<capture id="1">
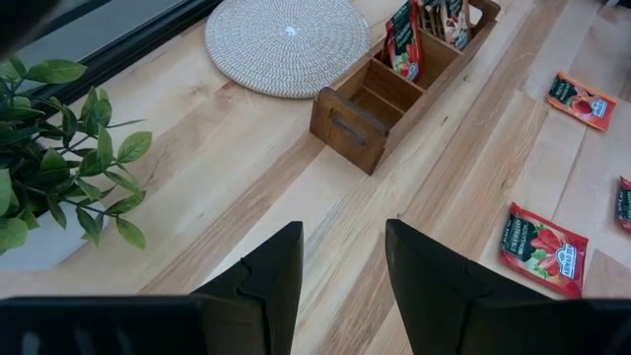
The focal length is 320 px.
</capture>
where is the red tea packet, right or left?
right
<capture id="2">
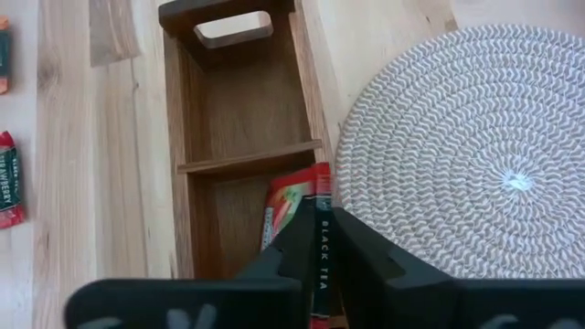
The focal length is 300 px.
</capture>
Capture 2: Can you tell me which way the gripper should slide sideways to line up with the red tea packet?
left
